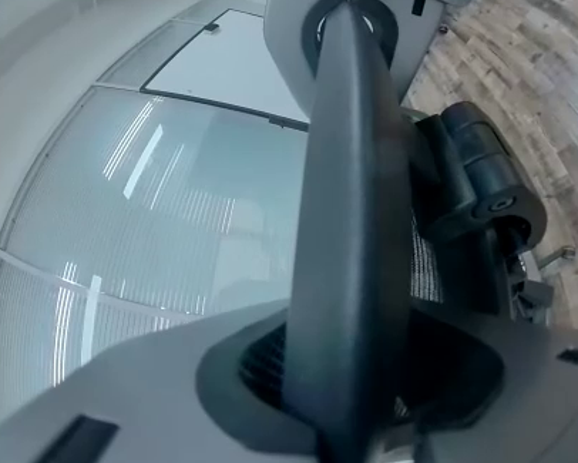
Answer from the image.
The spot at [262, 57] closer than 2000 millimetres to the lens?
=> Yes
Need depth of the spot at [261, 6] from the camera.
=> Around 171.3 centimetres.
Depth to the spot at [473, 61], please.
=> Looks like 73.7 centimetres.
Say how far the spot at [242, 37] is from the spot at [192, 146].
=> That's roughly 70.0 centimetres.
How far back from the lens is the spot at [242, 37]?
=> Around 94.4 centimetres.
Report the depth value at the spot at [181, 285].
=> Depth: 81.8 centimetres.
